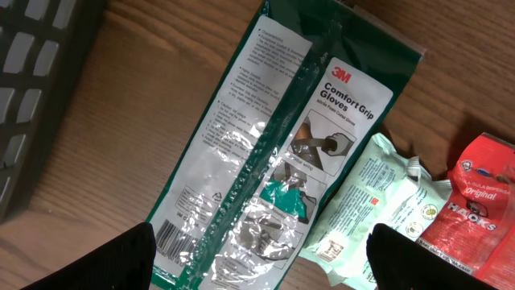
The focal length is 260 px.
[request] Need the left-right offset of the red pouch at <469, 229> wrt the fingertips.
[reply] Right by 16.8 centimeters.
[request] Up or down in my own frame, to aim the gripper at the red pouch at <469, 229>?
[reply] Down.
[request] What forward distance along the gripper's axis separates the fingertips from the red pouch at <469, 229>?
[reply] 8.5 centimeters.
